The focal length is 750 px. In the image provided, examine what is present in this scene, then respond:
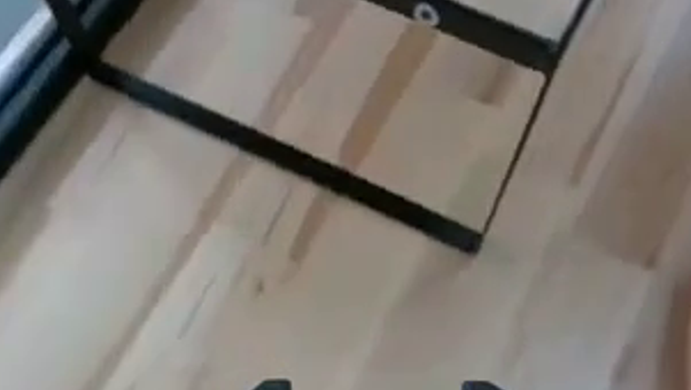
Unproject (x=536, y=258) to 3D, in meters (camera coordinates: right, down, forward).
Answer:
(0.081, 0.027, 0.321)

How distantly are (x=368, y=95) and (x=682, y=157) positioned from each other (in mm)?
145

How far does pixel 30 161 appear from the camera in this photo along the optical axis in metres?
0.340

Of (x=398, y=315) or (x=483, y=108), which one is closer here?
(x=398, y=315)

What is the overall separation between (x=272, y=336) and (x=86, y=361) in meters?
0.077

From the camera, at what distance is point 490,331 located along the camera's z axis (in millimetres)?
305

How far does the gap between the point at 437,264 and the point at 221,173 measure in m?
0.105

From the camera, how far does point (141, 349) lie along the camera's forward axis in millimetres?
300

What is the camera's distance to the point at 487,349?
0.301 meters

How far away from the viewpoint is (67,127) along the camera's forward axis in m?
0.349

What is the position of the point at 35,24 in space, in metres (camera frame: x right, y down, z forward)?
(-0.150, -0.082, 0.364)

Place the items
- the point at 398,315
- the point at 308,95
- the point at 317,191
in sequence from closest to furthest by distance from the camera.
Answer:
the point at 398,315, the point at 317,191, the point at 308,95

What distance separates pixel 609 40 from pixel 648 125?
1.95 inches

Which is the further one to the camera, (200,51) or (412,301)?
(200,51)

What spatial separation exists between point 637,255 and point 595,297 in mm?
28

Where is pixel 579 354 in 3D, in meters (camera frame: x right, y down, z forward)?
(0.095, 0.065, 0.301)

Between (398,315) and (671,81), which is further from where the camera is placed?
(671,81)

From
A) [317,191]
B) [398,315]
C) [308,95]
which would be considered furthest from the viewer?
[308,95]

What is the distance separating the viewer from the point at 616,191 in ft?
1.103

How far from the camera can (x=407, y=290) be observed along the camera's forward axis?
0.313 m

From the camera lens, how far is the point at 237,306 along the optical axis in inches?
12.17

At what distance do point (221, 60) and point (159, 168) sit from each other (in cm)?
6.4

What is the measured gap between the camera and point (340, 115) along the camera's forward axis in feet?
1.160
